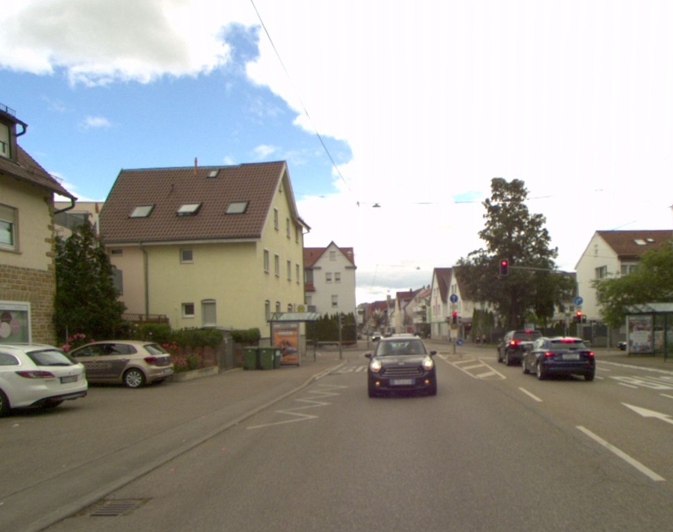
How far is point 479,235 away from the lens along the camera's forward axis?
52.3 metres

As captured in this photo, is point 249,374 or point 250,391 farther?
point 249,374

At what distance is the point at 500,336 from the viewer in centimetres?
5835

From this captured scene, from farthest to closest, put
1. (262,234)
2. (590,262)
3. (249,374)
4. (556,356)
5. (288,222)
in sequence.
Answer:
1. (590,262)
2. (288,222)
3. (262,234)
4. (249,374)
5. (556,356)

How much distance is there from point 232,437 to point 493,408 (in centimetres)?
589

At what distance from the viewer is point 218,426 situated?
9.93 metres

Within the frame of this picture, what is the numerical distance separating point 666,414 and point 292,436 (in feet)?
25.6

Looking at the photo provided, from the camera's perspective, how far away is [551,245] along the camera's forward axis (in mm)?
53224

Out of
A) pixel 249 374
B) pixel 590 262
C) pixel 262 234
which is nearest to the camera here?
pixel 249 374

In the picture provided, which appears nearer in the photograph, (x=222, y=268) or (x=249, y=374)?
(x=249, y=374)

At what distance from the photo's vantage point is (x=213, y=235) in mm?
29133

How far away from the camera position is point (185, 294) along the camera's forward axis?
2969cm

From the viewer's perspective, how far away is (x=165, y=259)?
98.6 feet

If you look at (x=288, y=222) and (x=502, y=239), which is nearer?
(x=288, y=222)

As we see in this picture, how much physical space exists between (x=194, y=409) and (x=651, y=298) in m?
28.6

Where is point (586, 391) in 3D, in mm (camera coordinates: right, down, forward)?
(7491, 3711, 13969)

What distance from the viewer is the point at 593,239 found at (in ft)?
188

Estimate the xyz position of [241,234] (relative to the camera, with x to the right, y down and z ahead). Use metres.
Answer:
(-4.97, -1.55, 29.01)

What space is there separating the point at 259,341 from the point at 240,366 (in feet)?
11.7

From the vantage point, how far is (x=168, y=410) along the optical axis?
1202 cm

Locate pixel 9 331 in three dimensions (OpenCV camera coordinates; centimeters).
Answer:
(-1031, 220, 1750)

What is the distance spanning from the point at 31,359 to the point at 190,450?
528 centimetres

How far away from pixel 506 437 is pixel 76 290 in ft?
58.1
